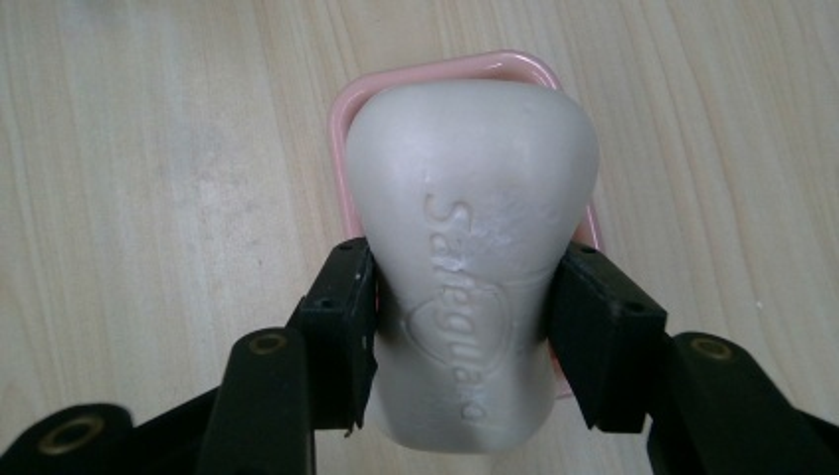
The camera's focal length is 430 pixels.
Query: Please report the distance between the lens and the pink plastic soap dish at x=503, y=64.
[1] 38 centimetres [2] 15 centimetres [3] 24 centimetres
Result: 2
